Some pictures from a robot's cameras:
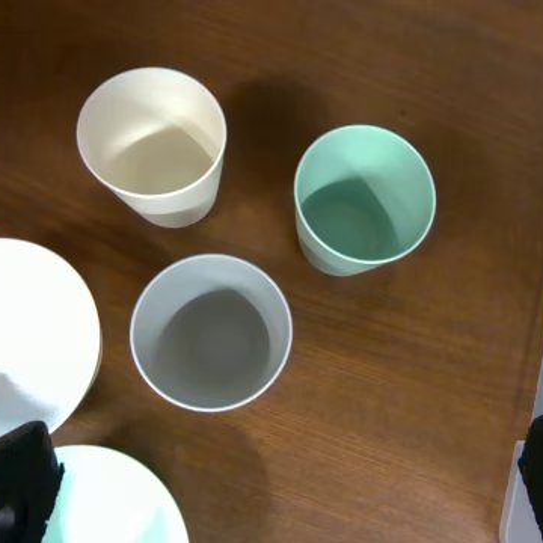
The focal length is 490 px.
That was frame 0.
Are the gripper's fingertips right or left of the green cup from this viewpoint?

left

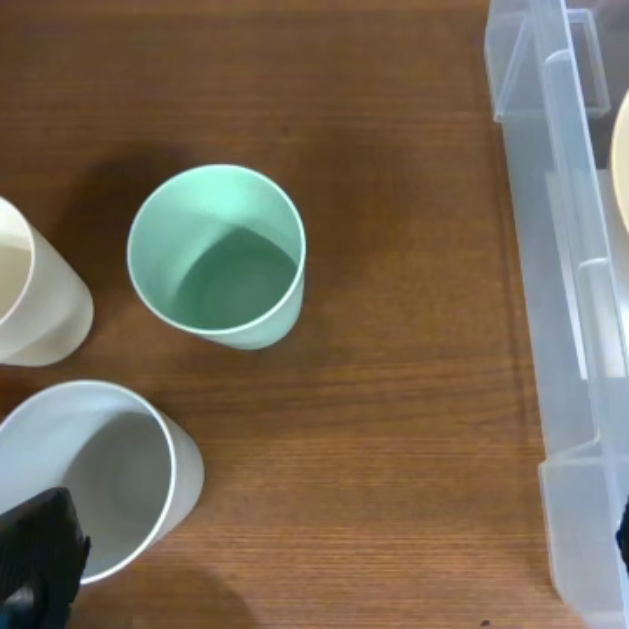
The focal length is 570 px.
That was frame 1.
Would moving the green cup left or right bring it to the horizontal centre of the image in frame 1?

right

